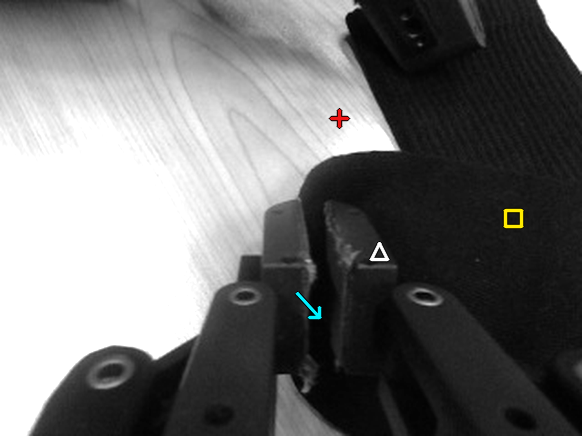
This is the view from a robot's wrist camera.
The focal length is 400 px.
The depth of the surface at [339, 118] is 5.2 in.
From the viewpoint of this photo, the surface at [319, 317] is 3.5 in away.
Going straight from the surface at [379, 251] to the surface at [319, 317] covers 0.8 in.
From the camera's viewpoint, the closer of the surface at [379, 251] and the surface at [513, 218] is the surface at [379, 251].
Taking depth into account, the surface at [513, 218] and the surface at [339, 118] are 2.4 in apart.
